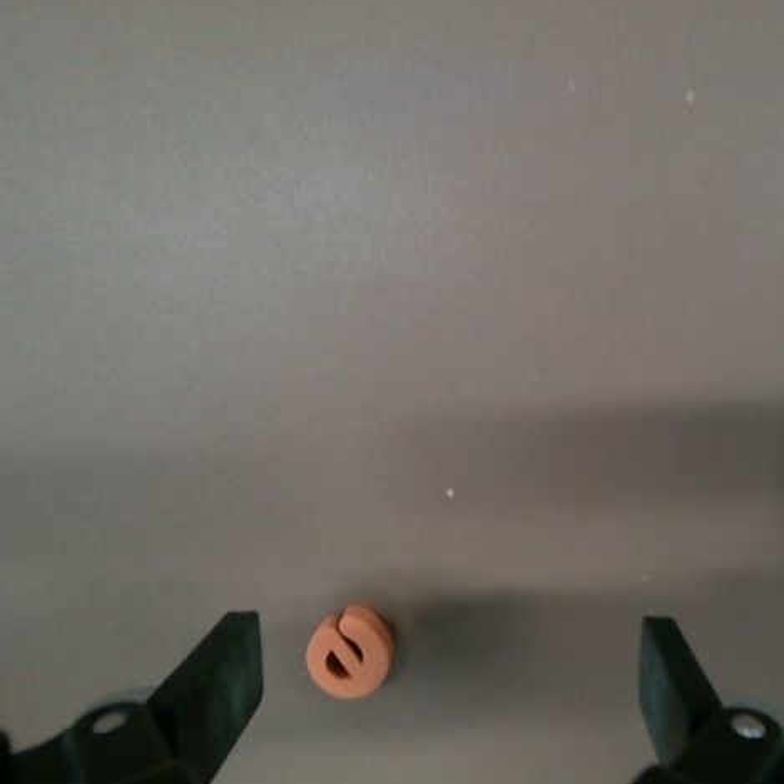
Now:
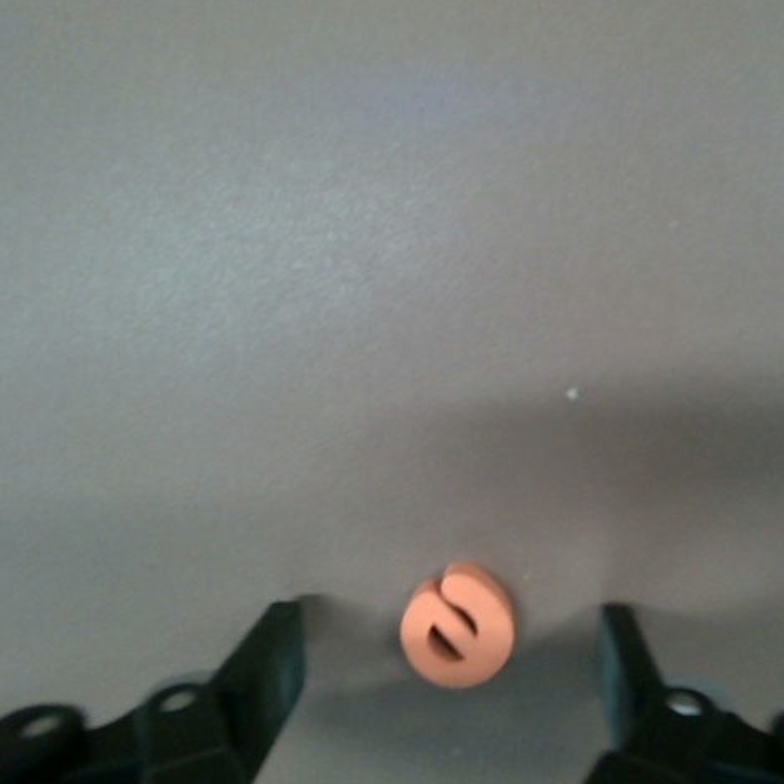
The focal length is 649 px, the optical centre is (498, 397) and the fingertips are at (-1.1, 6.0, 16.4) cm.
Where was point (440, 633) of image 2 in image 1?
[336, 657]
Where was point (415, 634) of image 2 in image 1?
[316, 657]
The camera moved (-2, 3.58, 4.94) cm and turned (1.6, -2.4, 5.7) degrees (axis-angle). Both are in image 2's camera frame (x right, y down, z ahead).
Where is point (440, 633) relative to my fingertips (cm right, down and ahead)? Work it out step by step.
Same point in image 1: (336, 657)
Lens distortion: small
Corrected for the turn = (336, 657) rotated by (-1.6, 2.4, -5.7) degrees = (390, 689)
Parallax in y = 689 - 633 = 56 px
Pixels from centre = 689 - 397 = 292 px
Depth = (focal length * move down - pixels from centre * move ahead) / parallax = (649 * 3.58 - 292 * 4.94) / 56 = (2323.42 - 1442.48) / 56 = 880.94 / 56 = 15.7 cm
Right of the camera = (x - centre x) * depth / focal length = (440 - 498) * 15.7 / 649 = -1.4 cm
Down from the camera = (y - centre y) * depth / focal length = (633 - 397) * 15.7 / 649 = 5.7 cm
From the fingertips = (right, down, depth) - fingertips = (-1.4, 5.7, 15.7) - (-1.1, 6.0, 16.4) = (-0.3, -0.3, -0.7) cm
Would closing now pinch that exact spot? yes
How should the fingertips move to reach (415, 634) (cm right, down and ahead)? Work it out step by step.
Same point in image 1: (316, 657)
Lens distortion: small
Corrected for the turn = (316, 657) rotated by (-1.6, 2.4, -5.7) degrees = (371, 691)
Parallax in y = 691 - 634 = 57 px
Pixels from centre = 691 - 397 = 294 px
Depth = (focal length * move down - pixels from centre * move ahead) / parallax = (649 * 3.58 - 294 * 4.94) / 57 = (2323.42 - 1452.36) / 57 = 871.06 / 57 = 15.3 cm
Right of the camera = (x - centre x) * depth / focal length = (415 - 498) * 15.3 / 649 = -2.0 cm
Down from the camera = (y - centre y) * depth / focal length = (634 - 397) * 15.3 / 649 = 5.6 cm
From the fingertips = (right, down, depth) - fingertips = (-2.0, 5.6, 15.3) - (-1.1, 6.0, 16.4) = (-0.9, -0.4, -1.1) cm
Would closing now pinch that exact spot? yes
